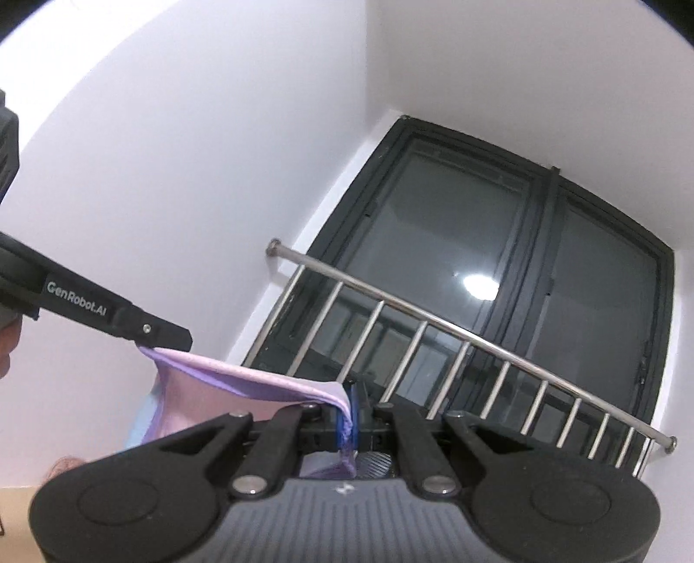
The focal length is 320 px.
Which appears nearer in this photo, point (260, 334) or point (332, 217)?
point (260, 334)

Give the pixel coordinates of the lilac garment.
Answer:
(243, 379)

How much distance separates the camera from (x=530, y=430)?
0.778 m

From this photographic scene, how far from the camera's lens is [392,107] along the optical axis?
1193mm

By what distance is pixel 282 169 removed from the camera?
86.3 cm

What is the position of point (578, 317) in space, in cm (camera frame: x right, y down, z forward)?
(78.9, 1.5, 90.9)

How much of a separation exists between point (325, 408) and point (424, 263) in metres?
1.007

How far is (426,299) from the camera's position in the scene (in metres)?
1.022

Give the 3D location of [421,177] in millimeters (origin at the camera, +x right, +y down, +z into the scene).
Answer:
(281, -523, 1146)

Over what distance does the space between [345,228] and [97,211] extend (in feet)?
2.663

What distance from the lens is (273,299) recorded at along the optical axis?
1.084 metres

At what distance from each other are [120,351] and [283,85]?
2.505 feet

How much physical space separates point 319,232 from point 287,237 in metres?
0.118

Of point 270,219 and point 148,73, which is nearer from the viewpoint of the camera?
point 148,73

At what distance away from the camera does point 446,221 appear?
108.5 centimetres

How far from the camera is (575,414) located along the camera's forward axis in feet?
2.423

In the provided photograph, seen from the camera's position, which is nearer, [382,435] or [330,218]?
[382,435]

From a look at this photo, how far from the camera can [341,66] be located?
810mm
